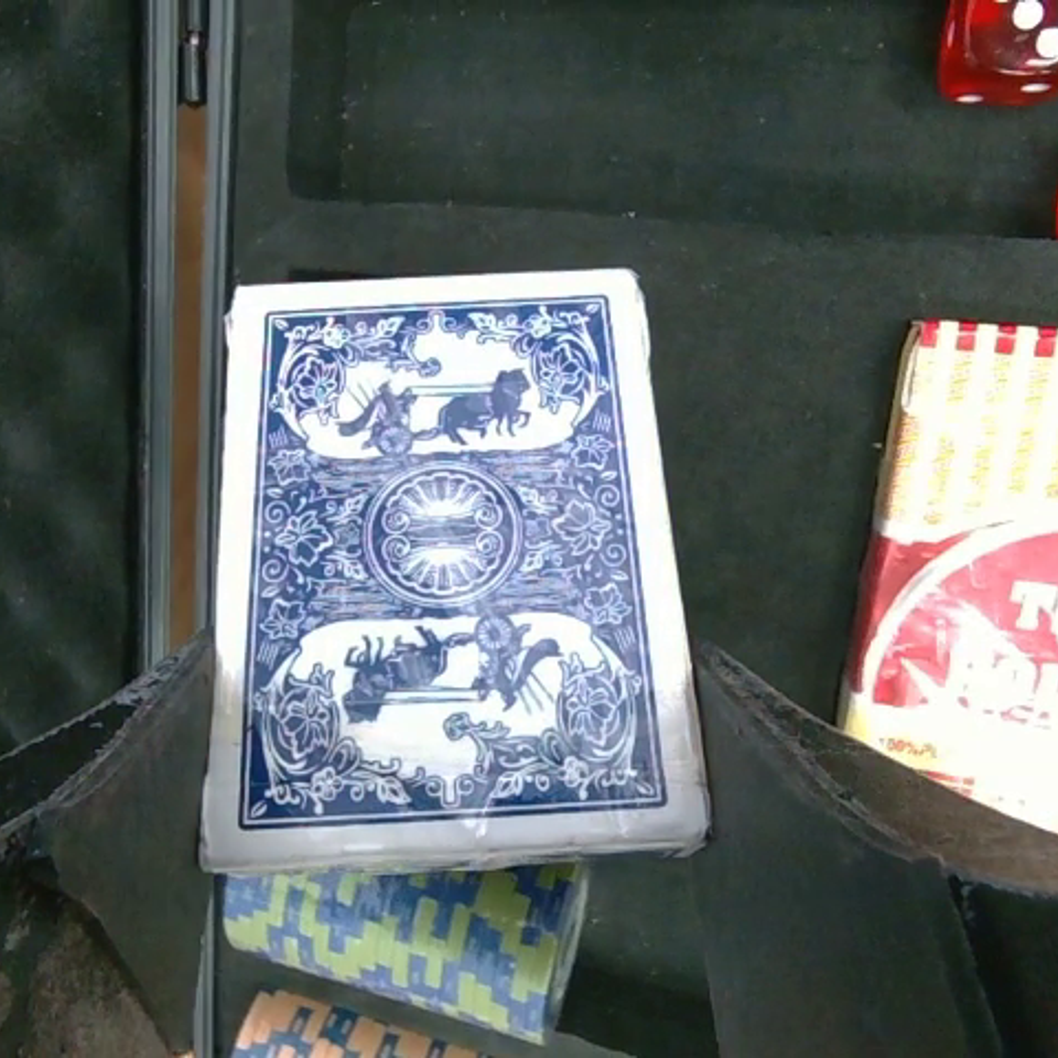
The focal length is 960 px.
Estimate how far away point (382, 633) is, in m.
0.128
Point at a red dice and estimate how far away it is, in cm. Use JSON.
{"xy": [1006, 65], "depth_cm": 14.0}
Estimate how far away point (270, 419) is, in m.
0.143
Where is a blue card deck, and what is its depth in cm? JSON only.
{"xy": [455, 710], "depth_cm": 12.2}
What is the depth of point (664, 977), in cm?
20.1
